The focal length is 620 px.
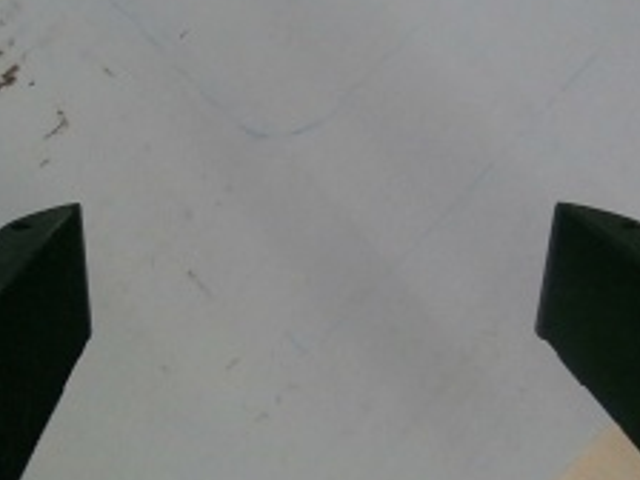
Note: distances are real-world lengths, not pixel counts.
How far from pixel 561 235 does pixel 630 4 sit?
27.0 centimetres

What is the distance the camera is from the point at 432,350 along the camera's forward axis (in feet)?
0.97

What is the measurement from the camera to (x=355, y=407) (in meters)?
0.29

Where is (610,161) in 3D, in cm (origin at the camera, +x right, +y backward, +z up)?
(13.9, -31.3, 3.8)

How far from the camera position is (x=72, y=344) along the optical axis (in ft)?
0.30

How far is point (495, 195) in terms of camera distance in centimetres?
30.3

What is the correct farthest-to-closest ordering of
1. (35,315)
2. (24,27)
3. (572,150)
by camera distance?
(572,150)
(24,27)
(35,315)

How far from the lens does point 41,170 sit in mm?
273

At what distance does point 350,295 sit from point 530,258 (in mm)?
88

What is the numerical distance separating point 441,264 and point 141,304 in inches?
5.51

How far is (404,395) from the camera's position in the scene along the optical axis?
295 millimetres

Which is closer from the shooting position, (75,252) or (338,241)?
(75,252)

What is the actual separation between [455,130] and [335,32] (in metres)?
0.07

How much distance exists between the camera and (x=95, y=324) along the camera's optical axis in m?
0.28

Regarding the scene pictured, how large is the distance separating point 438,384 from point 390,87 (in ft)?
0.46

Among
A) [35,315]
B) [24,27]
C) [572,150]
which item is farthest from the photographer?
[572,150]

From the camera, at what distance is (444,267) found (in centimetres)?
29.9

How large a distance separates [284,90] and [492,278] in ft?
0.43

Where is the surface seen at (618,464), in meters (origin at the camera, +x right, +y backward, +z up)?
(0.143, -0.322, -0.108)

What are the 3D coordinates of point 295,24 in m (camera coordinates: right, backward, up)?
(-0.012, -0.292, 0.103)

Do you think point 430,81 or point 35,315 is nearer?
point 35,315

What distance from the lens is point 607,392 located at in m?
0.09
